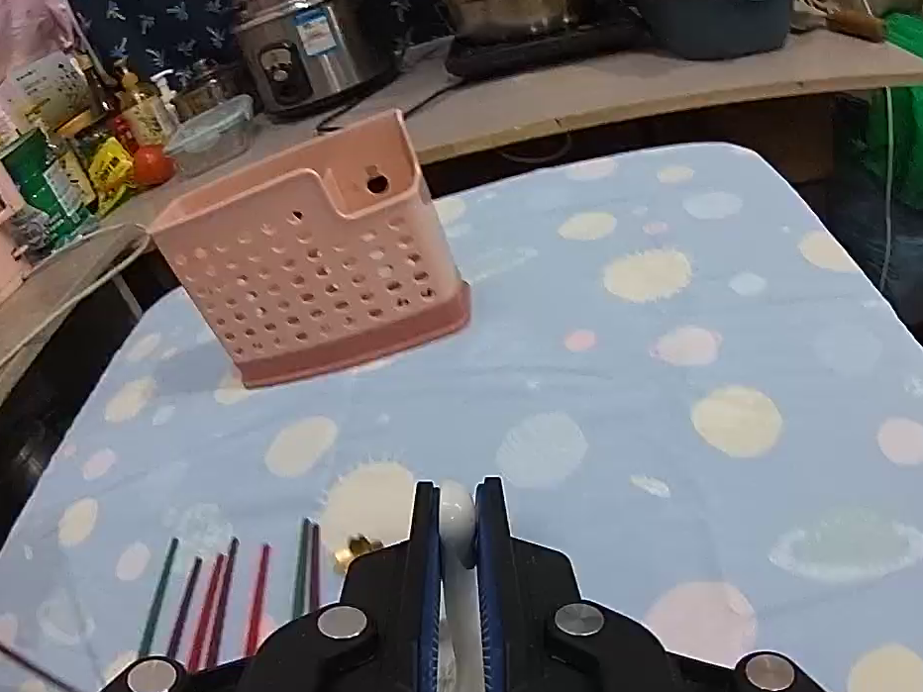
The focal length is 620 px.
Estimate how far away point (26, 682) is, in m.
0.285
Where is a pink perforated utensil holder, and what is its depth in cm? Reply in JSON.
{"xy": [314, 259], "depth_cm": 38.6}
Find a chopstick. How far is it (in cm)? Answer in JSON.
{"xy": [159, 590], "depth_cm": 32.2}
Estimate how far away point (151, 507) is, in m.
0.384
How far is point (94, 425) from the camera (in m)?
0.499
